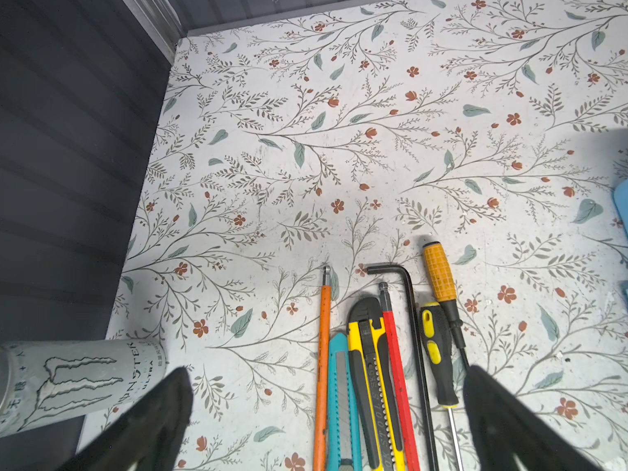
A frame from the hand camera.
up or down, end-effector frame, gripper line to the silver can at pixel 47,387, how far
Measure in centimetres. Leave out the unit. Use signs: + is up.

-9.6

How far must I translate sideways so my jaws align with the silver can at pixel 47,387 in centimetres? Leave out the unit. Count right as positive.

-19.5

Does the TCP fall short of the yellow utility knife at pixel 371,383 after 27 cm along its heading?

No.

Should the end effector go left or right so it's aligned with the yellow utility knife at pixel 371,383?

right

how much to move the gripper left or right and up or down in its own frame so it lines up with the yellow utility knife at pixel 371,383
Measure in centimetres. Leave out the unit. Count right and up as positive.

4.5, -15.3

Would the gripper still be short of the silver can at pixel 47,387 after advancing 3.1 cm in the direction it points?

Yes.

